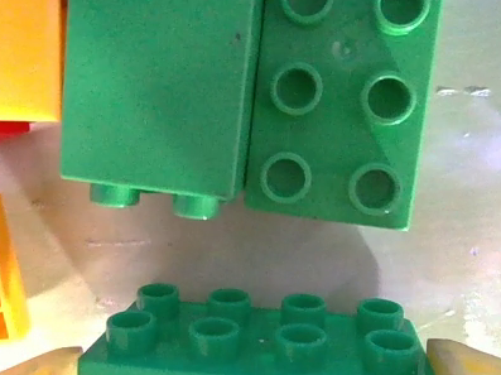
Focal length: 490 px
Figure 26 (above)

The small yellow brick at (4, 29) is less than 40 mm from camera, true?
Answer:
no
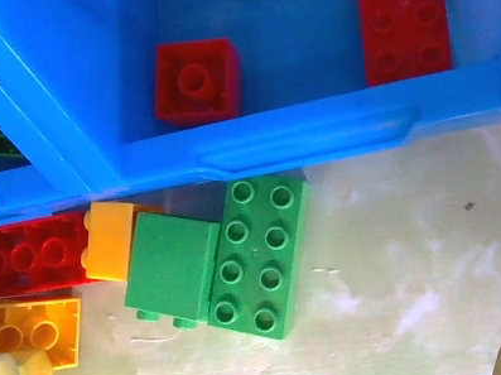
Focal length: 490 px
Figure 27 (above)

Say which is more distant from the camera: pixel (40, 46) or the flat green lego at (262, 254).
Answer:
the flat green lego at (262, 254)
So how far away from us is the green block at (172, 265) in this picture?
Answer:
193 mm
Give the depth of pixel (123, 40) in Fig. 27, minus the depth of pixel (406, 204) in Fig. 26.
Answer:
98 mm
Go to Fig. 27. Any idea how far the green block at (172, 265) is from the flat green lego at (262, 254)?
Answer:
36 mm
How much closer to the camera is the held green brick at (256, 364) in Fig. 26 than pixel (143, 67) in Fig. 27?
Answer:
120 mm
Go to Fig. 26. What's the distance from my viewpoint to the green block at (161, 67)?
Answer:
82 mm
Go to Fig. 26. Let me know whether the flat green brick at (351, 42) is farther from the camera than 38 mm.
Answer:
yes
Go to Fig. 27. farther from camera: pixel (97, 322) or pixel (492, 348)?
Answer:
pixel (97, 322)
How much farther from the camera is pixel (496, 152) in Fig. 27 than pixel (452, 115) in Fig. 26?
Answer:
91 mm
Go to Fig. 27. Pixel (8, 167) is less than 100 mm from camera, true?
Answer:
no
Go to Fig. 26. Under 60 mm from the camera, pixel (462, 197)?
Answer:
no
